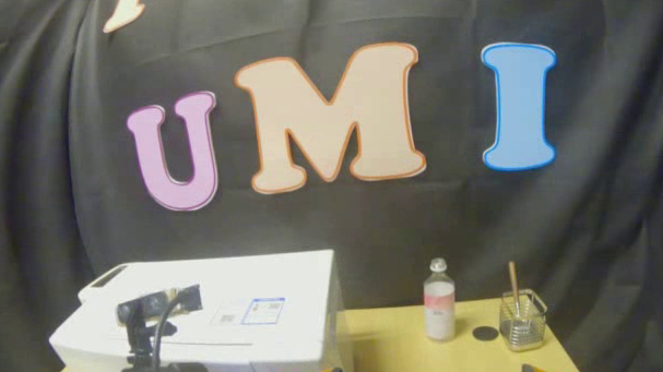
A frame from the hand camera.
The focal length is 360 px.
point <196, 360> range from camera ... 31.4 centimeters
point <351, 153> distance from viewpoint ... 69.0 centimeters
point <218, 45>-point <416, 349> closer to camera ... point <416, 349>
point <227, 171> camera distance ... 75.0 centimeters
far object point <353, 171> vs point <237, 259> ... point <353, 171>
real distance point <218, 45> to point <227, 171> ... 32.1 centimeters
